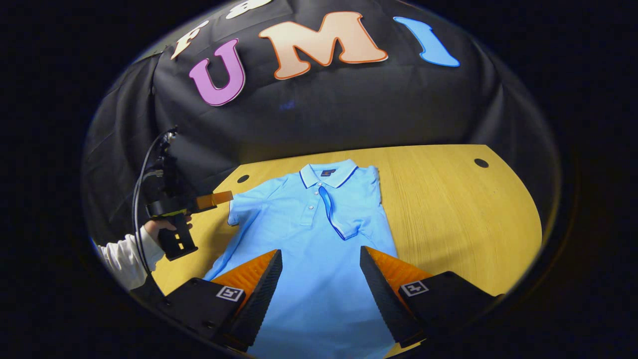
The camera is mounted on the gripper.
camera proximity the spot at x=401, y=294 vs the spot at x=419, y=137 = The spot at x=401, y=294.
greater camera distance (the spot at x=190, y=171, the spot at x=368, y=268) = The spot at x=190, y=171.
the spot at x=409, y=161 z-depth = 40 centimeters.
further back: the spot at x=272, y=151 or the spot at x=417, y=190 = The spot at x=272, y=151.
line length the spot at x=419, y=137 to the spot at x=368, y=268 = 52 centimeters.
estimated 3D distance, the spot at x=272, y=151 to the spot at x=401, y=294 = 62 centimeters.
